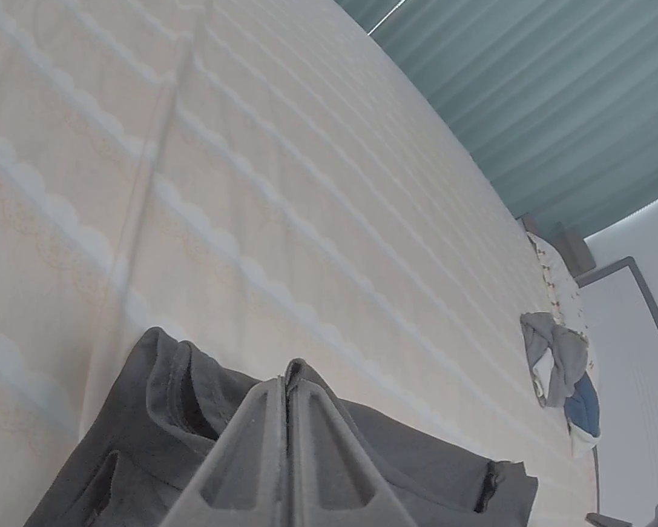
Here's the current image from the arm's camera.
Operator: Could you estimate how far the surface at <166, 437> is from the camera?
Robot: 13.2 centimeters.
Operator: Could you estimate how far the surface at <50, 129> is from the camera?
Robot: 14.6 centimeters.
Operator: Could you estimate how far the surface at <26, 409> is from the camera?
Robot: 9.9 centimeters.
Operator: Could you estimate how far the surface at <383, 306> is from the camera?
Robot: 33.3 centimeters.
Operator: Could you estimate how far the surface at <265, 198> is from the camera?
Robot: 26.8 centimeters.
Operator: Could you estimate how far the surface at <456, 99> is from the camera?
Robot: 132.4 centimeters.
